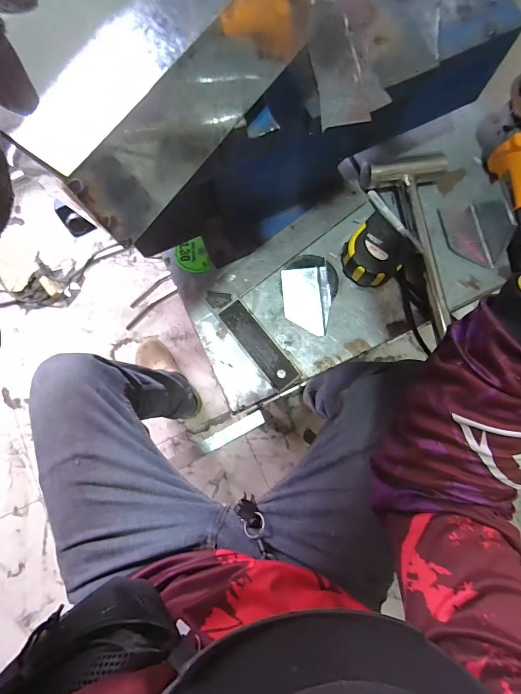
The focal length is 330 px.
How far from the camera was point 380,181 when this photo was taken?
1.615 ft

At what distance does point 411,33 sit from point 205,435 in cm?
92.2

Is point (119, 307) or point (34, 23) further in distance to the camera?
point (119, 307)

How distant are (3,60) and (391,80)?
34.8cm

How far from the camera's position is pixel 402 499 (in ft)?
0.957

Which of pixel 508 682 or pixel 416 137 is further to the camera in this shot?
pixel 416 137

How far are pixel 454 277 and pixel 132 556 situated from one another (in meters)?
0.599

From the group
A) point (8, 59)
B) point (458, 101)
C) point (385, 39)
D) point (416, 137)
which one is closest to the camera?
point (8, 59)

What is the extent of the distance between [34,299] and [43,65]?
2.967 ft

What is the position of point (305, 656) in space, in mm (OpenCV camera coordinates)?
(18, 127, 136)

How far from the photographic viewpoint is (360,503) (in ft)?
1.268

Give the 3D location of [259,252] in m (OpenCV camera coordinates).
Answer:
(-0.002, -0.142, 0.499)

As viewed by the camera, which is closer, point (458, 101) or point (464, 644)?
point (464, 644)

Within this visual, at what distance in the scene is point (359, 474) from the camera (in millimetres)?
390

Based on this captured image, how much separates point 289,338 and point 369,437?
0.571 feet

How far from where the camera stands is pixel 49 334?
1025mm

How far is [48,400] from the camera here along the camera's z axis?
48.6 centimetres

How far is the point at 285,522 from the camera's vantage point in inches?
16.80

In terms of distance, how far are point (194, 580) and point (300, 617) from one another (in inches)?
9.72

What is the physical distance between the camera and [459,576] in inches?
9.20

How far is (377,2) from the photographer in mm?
359

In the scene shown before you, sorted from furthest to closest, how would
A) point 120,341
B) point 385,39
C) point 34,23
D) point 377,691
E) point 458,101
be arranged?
point 120,341 → point 458,101 → point 385,39 → point 34,23 → point 377,691

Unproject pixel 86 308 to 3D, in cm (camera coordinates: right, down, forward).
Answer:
(-54.9, -12.0, 104.4)
